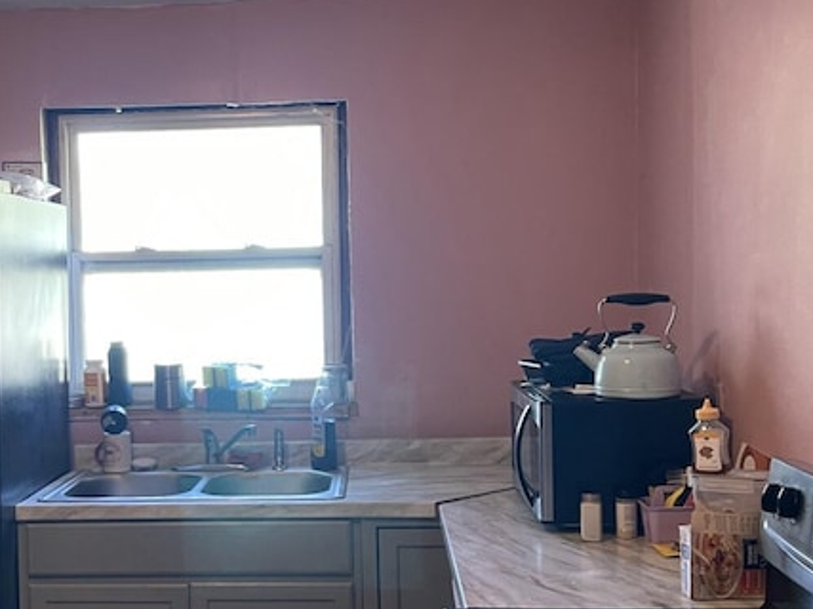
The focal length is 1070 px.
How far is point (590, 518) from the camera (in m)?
2.36
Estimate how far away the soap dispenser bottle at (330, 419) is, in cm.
329.6
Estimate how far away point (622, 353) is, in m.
2.43
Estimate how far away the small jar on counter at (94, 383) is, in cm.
340.0
